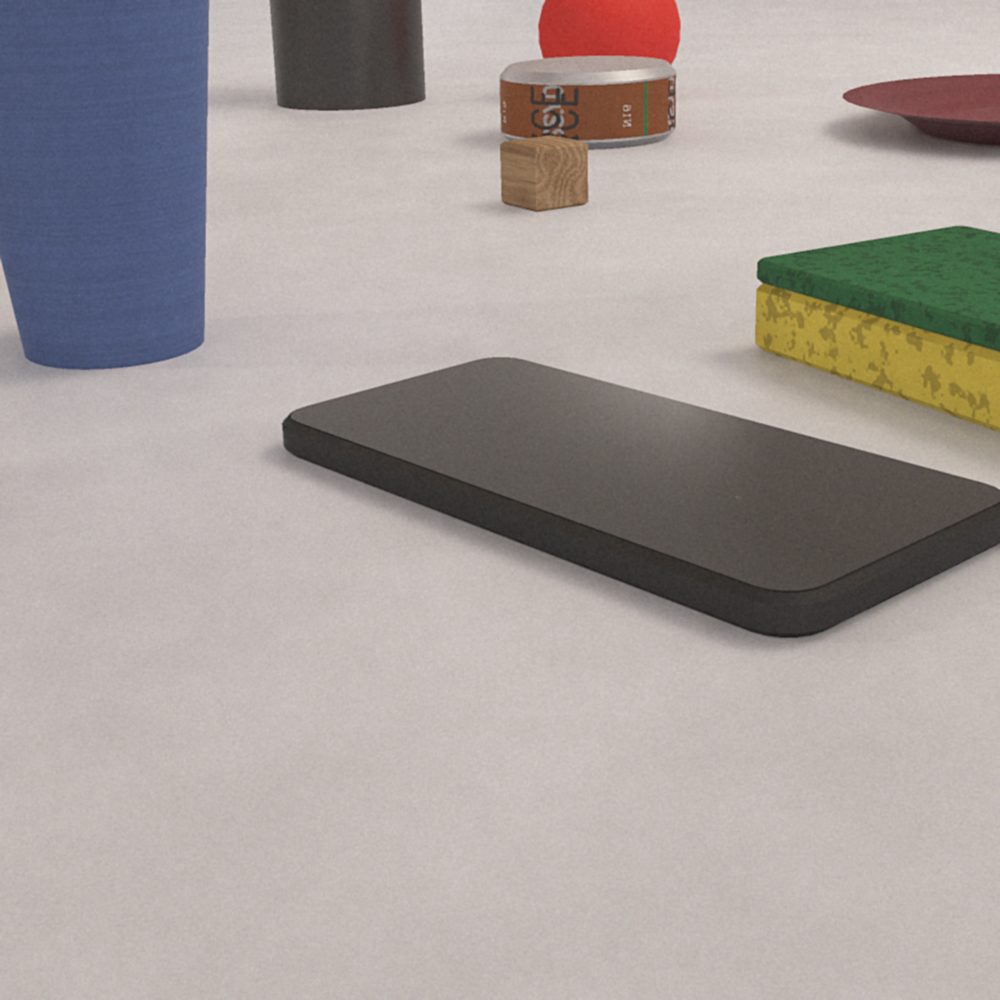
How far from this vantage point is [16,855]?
0.210 m

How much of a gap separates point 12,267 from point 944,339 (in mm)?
235

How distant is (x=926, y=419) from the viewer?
0.368 meters

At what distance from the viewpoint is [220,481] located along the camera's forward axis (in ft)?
1.124

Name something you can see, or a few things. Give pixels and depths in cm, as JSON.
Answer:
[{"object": "phone", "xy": [656, 490], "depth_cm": 30.7}]

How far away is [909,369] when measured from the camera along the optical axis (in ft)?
1.235

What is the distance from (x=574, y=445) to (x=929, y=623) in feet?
0.298

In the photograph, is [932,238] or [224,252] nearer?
[932,238]

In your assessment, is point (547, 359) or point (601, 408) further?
point (547, 359)

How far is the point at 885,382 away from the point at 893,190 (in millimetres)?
277

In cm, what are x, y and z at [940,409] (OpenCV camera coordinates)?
(10.1, -2.1, 37.2)

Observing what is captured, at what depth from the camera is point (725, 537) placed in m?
0.284

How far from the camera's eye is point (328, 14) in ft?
2.956

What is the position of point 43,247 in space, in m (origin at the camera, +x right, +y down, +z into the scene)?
(-0.116, -0.064, 0.413)

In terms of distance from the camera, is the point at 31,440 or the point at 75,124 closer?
the point at 31,440

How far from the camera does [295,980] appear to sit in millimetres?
185

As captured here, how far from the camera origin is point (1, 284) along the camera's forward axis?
0.526m

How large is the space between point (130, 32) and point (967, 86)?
568 millimetres
